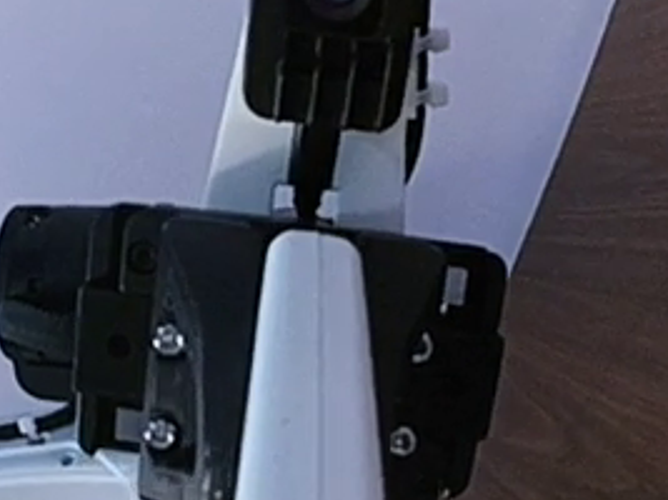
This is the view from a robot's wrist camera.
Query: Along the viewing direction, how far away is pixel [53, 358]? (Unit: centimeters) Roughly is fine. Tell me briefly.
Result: Pixel [53, 358] appears at a camera distance of 27 cm.
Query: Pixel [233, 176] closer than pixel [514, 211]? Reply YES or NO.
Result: YES
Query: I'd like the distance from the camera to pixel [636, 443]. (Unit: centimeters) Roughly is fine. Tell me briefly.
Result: Pixel [636, 443] sits 44 cm from the camera.
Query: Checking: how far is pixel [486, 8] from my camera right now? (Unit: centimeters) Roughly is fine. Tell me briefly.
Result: From the lens, pixel [486, 8] is about 72 cm away.
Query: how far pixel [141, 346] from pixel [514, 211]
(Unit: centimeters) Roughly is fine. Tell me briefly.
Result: The segment joining pixel [141, 346] and pixel [514, 211] has a length of 58 cm.
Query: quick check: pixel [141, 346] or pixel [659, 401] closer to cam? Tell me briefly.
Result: The nearer to the camera, of pixel [141, 346] and pixel [659, 401], is pixel [141, 346].
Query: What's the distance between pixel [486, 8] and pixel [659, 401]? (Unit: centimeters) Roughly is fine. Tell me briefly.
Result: distance from pixel [486, 8] to pixel [659, 401] is roughly 40 cm
